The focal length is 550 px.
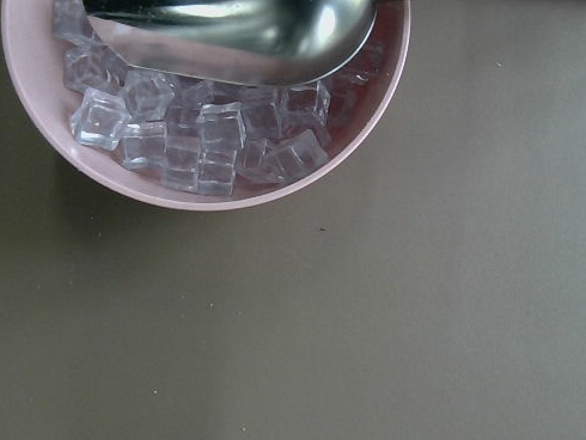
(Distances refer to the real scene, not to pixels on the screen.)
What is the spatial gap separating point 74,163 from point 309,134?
117 millimetres

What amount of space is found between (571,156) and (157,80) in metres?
0.270

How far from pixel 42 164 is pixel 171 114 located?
0.361 ft

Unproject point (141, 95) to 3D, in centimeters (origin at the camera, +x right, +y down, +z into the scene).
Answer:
(-8.2, -6.8, 30.1)

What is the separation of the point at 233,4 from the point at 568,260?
0.263 meters

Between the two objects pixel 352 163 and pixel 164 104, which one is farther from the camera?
pixel 352 163

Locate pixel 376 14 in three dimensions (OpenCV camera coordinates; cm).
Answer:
(4.4, -10.8, 29.1)

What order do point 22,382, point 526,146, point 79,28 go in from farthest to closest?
point 526,146, point 22,382, point 79,28

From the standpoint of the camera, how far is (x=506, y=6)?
0.379 metres

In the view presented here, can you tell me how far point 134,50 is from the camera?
290 mm

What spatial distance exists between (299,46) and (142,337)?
0.203m

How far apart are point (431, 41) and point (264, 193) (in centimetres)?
18.5

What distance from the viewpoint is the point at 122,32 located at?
28.6 cm

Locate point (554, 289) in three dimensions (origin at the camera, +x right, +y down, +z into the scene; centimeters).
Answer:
(17.0, 4.6, 35.7)

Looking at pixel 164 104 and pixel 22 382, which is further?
pixel 22 382

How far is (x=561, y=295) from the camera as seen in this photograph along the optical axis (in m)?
0.357

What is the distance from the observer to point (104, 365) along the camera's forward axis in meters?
0.346

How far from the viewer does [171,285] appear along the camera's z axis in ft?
1.155

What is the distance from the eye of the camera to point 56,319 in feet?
1.143

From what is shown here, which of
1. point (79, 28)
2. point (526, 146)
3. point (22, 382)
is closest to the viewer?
point (79, 28)

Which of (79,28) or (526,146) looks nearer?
(79,28)

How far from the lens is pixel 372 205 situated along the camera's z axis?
1.184 ft

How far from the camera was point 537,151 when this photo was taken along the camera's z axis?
0.367 m
